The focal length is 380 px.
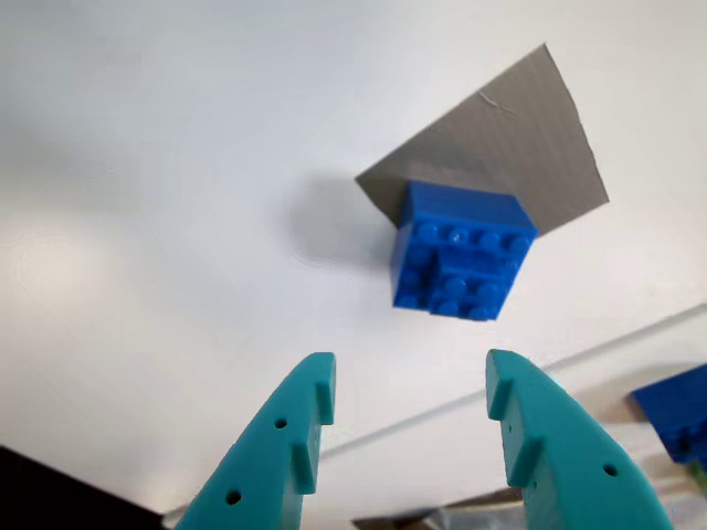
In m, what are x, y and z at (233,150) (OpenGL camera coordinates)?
(-0.031, 0.027, -0.095)

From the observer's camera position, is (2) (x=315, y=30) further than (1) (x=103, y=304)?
No

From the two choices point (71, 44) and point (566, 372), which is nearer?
point (71, 44)

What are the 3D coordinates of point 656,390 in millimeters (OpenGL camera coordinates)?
(118, -51, -152)

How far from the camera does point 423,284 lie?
0.315 ft

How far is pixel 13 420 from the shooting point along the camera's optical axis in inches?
6.78

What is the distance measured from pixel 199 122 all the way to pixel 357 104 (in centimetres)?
3.7

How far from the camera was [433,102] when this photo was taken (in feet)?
0.290

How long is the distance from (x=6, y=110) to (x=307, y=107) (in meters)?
0.071

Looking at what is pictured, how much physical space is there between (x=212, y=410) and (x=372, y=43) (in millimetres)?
153

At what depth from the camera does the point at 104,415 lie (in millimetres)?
169

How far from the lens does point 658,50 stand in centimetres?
8.2

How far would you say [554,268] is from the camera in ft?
0.389

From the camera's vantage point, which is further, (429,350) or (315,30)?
(429,350)

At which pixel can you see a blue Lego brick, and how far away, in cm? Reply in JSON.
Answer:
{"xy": [458, 260], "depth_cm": 8.9}

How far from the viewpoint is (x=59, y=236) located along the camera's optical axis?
0.111 metres

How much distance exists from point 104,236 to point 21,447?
15.6 centimetres

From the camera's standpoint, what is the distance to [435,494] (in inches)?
8.49
